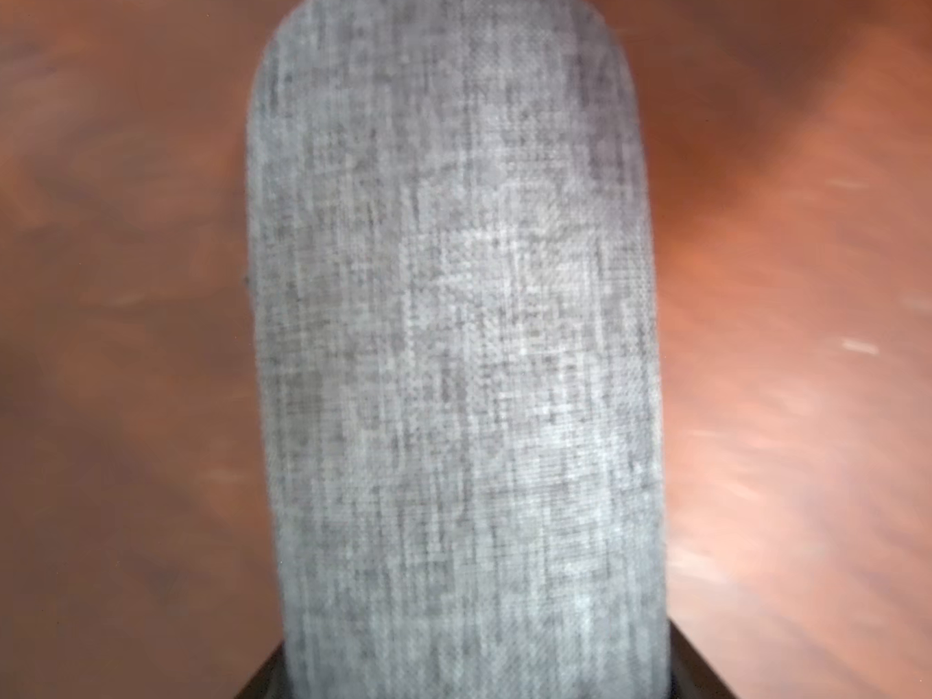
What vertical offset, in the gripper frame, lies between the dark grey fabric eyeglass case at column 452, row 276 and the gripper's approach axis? 2.7 inches up
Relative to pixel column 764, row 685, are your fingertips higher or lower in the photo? higher
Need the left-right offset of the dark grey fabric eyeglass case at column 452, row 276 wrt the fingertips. 0.2 inches left
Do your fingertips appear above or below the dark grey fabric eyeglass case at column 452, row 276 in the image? below
